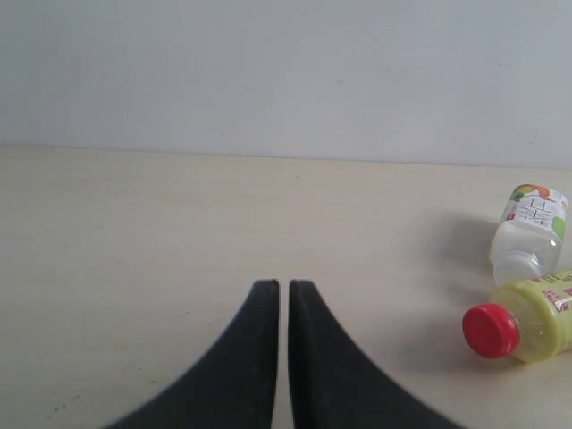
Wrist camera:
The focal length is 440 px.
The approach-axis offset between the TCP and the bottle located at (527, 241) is 29.3 centimetres.
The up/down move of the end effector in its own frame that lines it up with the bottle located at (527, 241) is 12.5 centimetres down.
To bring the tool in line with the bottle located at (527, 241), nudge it right.
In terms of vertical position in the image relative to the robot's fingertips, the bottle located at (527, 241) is further up.
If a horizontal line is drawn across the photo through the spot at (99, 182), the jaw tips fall below it.
